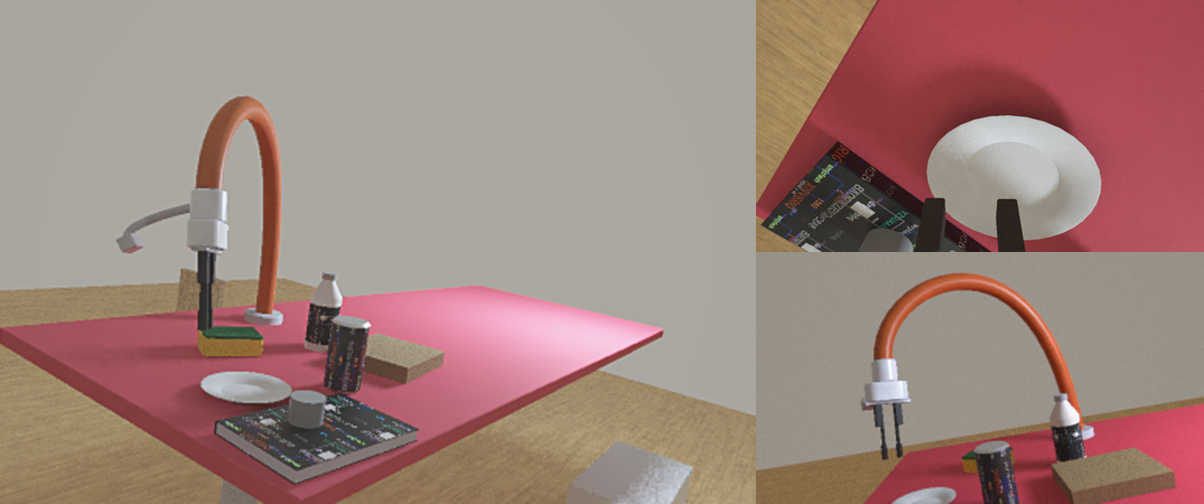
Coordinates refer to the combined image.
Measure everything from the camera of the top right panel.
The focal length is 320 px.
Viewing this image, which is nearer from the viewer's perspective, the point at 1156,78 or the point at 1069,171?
the point at 1156,78

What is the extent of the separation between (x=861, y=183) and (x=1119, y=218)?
231 millimetres

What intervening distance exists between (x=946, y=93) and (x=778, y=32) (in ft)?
4.297

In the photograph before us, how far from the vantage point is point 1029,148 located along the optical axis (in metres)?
0.252

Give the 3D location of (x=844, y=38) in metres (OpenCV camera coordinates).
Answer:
(-0.514, -0.331, 1.228)

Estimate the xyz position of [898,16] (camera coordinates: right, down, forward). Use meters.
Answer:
(-0.053, -0.071, 0.211)

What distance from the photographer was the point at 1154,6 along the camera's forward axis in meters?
0.184

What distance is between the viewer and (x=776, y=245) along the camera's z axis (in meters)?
2.232

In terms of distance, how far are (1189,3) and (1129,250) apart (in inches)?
9.06

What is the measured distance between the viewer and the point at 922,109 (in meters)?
0.251

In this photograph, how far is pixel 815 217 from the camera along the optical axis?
32.9cm

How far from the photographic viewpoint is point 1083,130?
240 mm

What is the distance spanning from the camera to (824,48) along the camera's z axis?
4.154 ft

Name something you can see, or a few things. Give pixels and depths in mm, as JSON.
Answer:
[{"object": "plate", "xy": [1014, 170], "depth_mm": 269}, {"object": "book", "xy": [852, 208], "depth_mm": 310}]

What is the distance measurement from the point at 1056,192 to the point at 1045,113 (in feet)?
0.255

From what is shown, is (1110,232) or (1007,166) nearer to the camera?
(1007,166)

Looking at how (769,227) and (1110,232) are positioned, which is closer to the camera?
(1110,232)

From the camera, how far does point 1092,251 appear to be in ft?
1.052
